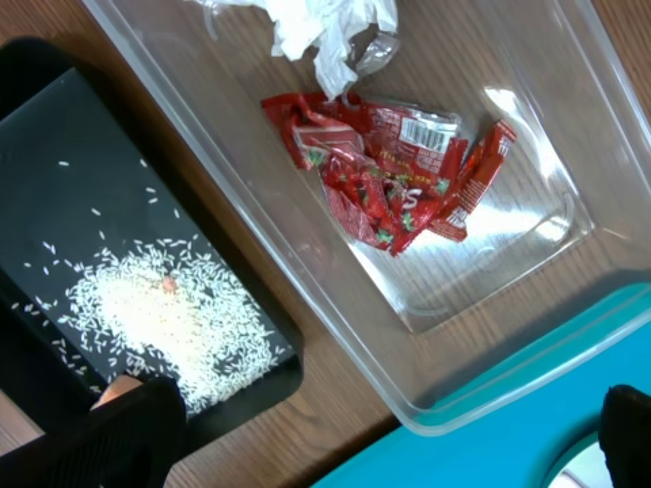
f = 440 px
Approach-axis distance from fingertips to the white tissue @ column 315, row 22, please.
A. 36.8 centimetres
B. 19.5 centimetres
B
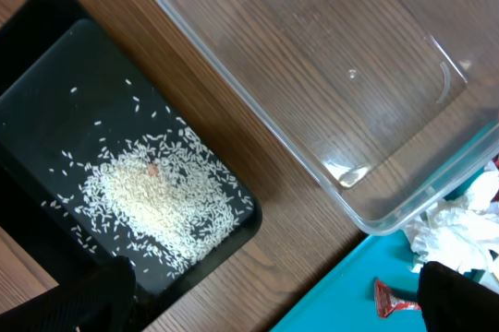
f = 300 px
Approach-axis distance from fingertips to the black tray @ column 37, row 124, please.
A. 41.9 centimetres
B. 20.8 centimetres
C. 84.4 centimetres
B
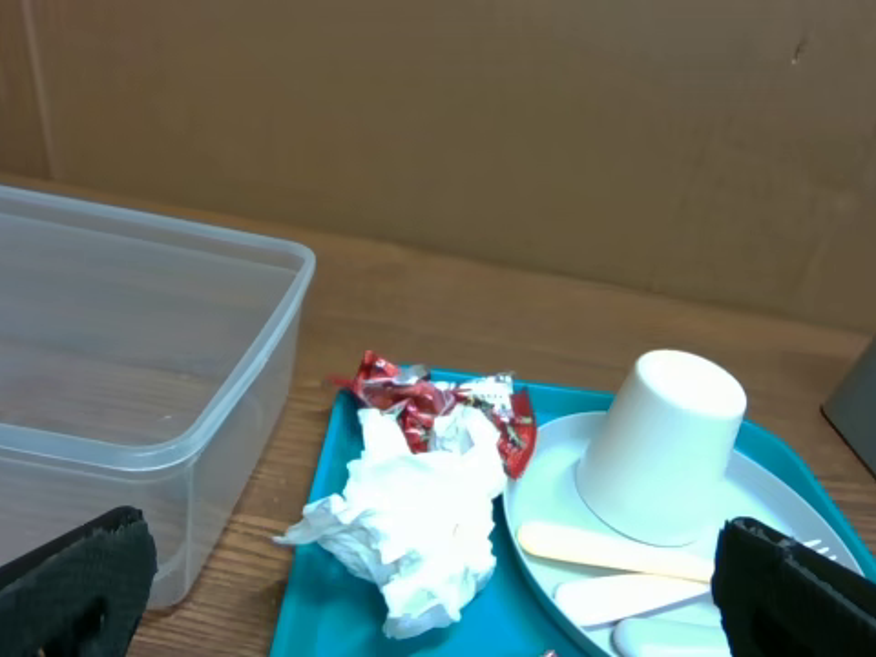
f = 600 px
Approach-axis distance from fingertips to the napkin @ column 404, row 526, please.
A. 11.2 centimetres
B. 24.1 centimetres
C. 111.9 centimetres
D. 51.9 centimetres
A
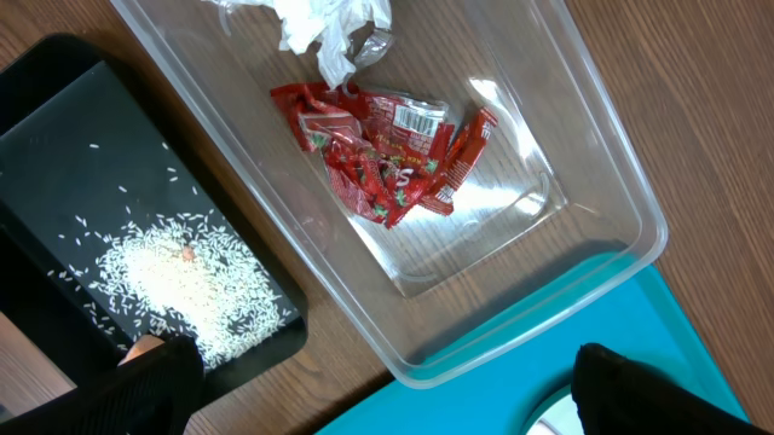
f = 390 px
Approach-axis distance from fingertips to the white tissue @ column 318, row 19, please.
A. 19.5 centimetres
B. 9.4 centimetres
A
